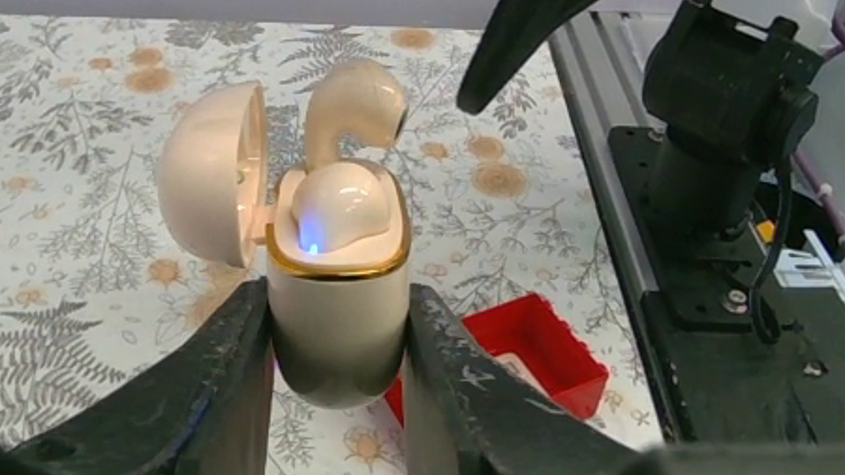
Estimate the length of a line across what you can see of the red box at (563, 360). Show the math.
Real size ≈ 7.2 cm
Edge pixels: (491, 308), (604, 389)
Size in the image = √((604 - 491)² + (389 - 308)²) = 139 px
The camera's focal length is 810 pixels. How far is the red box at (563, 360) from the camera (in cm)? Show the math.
Depth = focal length × real size / size in the image = 810 × 7.2 / 139 = 42.0 cm
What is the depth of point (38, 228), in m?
0.53
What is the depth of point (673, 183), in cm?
50.4
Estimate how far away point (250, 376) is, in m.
0.11
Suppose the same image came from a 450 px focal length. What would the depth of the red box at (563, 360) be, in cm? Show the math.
Depth = focal length × real size / size in the image = 450 × 7.2 / 139 = 23.3 cm
